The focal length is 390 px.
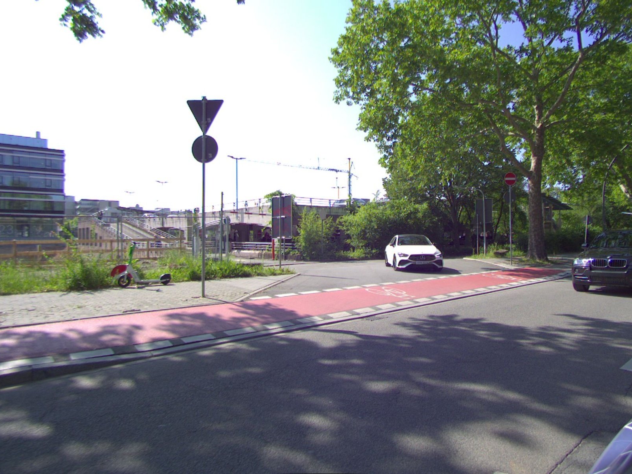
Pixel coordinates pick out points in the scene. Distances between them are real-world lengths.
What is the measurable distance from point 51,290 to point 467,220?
39.6 metres

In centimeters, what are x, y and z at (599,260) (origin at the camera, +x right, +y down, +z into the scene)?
(749, 60, 1024)

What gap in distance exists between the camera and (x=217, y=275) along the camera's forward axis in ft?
39.8

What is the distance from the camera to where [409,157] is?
2383 cm

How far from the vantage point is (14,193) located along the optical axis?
72.5 m

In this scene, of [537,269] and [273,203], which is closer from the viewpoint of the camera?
[273,203]

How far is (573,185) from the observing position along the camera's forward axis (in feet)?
150

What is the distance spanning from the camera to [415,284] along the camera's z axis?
11.2m

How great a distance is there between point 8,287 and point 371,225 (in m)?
20.9

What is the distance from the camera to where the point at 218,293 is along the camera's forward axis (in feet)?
29.6

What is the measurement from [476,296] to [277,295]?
5.10 meters

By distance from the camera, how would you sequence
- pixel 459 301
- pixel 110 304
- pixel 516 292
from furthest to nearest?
pixel 516 292
pixel 459 301
pixel 110 304

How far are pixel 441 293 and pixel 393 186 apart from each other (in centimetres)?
2472

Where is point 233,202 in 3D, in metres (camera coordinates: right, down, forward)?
(-7.00, -2.81, 33.27)

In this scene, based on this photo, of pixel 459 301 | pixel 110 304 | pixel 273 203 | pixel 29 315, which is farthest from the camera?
pixel 273 203

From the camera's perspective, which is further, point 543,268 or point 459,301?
point 543,268

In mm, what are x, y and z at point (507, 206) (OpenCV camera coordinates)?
(19940, -3072, 40361)

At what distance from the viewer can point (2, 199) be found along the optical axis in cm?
7141

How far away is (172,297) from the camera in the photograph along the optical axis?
28.3ft

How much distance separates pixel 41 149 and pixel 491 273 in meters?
85.9

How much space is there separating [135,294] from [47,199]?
81.6m

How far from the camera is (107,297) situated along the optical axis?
849cm

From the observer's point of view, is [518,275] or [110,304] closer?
[110,304]
